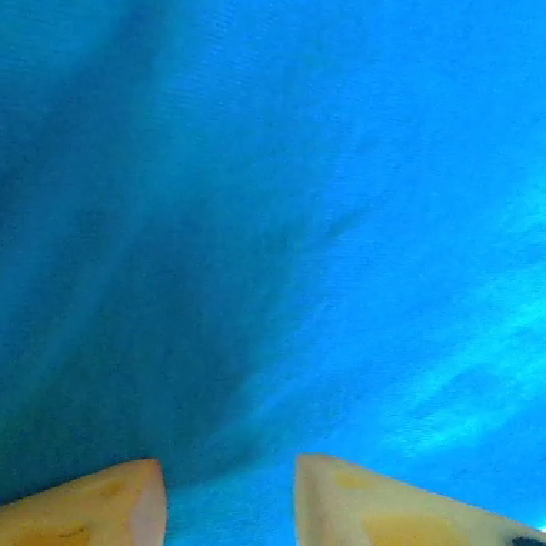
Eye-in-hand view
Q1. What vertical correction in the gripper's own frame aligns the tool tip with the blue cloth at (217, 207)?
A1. up: 44 millimeters

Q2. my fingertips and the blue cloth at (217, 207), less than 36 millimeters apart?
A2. no

